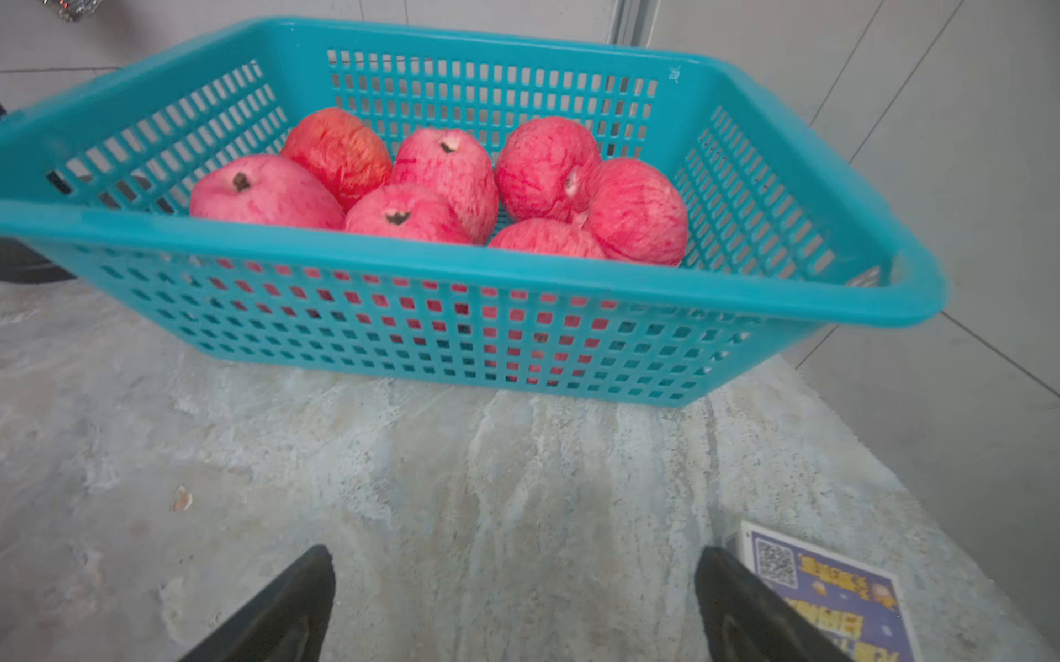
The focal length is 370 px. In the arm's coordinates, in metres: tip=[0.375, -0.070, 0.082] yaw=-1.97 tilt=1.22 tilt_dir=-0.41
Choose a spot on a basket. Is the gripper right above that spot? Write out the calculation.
Basket: at (459, 257)
Going straight down, the gripper lands at: (511, 614)
Gap right in the image ≈ -0.019 m
Gap up in the image ≈ 0.067 m
Image right, in the arm's axes = (cos(yaw), sin(yaw)) = (cos(-1.97), sin(-1.97)) = (-0.389, -0.921)
Image up, in the arm's axes = (-sin(yaw), cos(yaw)) = (0.921, -0.389)
Move = gap right × image right + gap up × image up = -0.019 × (-0.389, -0.921) + 0.067 × (0.921, -0.389) = (0.069, -0.009) m
New position = tip + move = (0.375, -0.070) + (0.069, -0.009) = (0.444, -0.079) m
Length of the move = √(0.069² + (-0.009)²) = 0.070 m
Lined up (within 0.02 m)? 0.070 ≥ 0.02, so no
